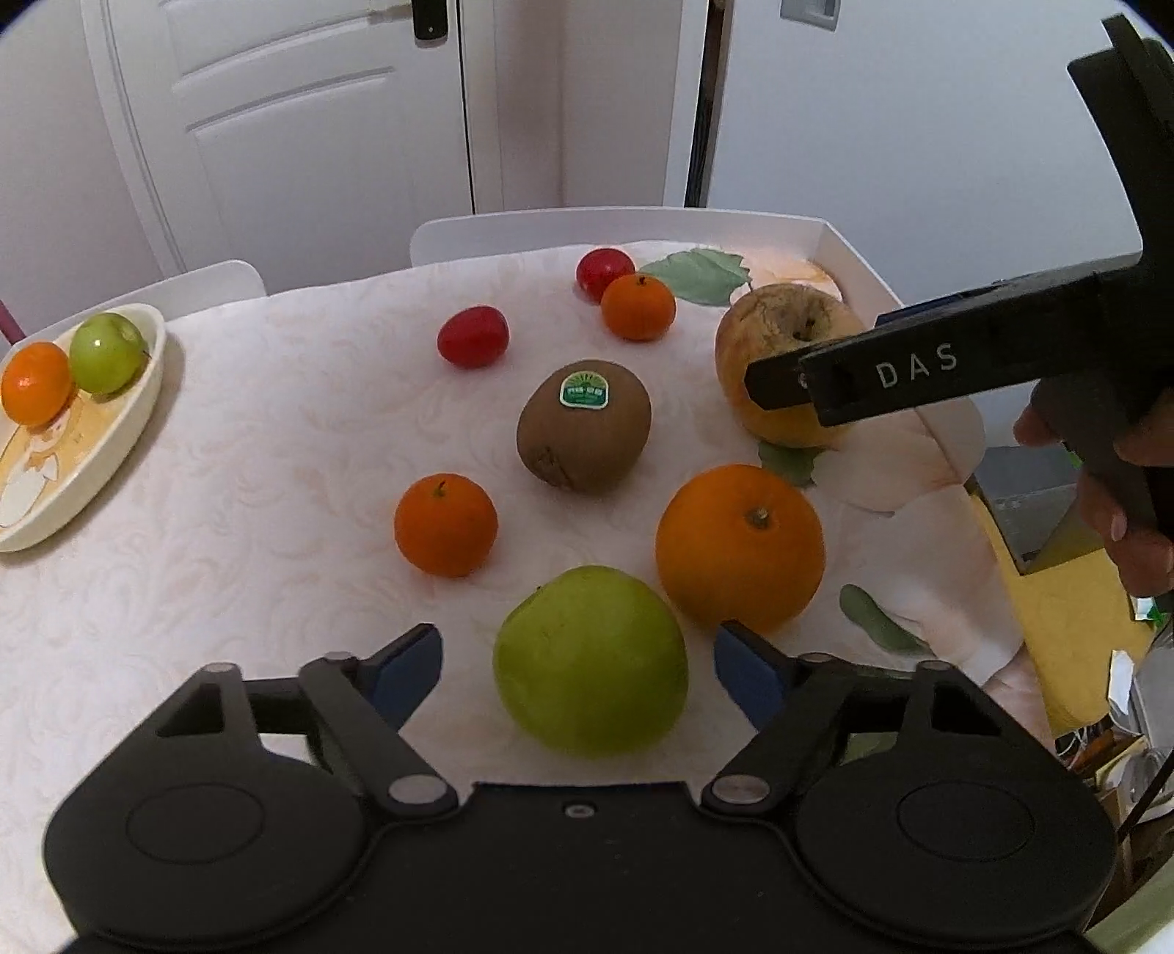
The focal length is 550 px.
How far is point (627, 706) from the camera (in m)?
0.127
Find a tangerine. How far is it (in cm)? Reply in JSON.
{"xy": [739, 538], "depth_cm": 16.1}
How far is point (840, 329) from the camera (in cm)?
19.9
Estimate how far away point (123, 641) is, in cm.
17.0
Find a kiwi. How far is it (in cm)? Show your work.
Position in the image: (585, 425)
Endpoints: (530, 397), (641, 453)
Size in the image = sqrt((641 - 530)^2 + (453 - 397)^2) = 124 px
Real size: about 4.7 cm
Distance = focal length * real size / size in the image = 550 * 4.7 / 124 = 20.8 cm
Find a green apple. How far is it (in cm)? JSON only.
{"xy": [588, 660], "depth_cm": 12.8}
